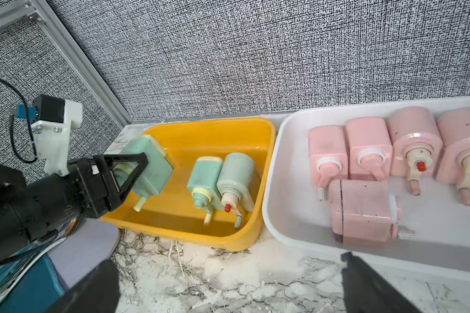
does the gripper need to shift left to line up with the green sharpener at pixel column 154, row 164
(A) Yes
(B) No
A
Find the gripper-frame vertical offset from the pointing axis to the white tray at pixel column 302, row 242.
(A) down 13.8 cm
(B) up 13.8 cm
A
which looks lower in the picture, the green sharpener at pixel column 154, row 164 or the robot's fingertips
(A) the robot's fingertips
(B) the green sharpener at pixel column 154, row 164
A
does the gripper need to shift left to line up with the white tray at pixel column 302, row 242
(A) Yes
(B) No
B
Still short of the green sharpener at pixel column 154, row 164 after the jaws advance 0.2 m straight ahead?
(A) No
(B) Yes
B
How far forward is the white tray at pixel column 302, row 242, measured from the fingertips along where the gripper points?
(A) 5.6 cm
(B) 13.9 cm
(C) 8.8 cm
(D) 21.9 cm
B
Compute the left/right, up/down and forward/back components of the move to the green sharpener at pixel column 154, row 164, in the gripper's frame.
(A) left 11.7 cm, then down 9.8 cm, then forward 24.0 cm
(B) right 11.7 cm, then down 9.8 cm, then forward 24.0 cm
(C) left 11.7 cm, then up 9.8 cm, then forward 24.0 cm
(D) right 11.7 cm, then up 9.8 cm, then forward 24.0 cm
A
